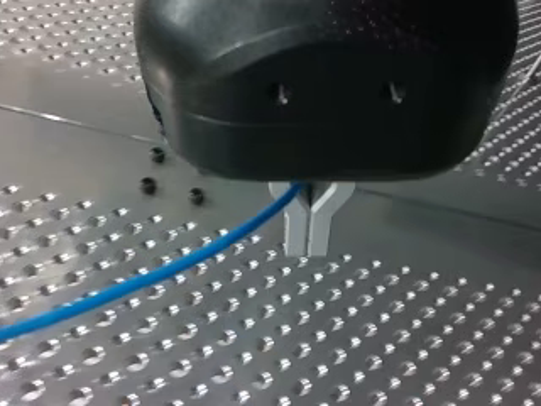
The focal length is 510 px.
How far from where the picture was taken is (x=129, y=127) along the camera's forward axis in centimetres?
35.2

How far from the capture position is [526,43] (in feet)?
2.248

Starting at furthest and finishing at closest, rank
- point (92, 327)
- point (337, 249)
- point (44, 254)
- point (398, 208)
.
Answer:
1. point (398, 208)
2. point (337, 249)
3. point (44, 254)
4. point (92, 327)

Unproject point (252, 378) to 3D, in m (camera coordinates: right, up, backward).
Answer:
(-0.009, -0.085, -0.247)

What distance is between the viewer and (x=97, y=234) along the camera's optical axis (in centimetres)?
28.2

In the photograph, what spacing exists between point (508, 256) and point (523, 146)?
6.43 inches

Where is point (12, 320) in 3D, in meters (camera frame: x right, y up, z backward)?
(-0.119, -0.054, -0.235)

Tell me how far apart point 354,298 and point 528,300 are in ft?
0.417

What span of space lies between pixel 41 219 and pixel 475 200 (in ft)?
1.017

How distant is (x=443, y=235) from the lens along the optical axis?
0.361 meters

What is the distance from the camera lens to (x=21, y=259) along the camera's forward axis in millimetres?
258

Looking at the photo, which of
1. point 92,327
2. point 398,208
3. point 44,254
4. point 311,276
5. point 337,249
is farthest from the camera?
point 398,208

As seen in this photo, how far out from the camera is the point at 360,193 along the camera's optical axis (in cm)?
37.0

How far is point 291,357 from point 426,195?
18.8 centimetres

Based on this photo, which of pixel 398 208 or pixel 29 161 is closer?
pixel 29 161

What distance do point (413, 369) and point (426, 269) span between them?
7.8 centimetres

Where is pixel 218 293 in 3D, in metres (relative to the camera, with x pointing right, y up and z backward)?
(-0.028, -0.049, -0.276)

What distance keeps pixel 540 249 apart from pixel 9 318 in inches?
13.80

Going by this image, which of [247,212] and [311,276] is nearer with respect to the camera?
[311,276]

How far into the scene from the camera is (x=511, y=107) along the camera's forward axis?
1.755 feet

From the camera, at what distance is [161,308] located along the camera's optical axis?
26.0cm

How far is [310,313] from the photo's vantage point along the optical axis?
0.282m

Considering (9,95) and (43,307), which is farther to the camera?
(9,95)
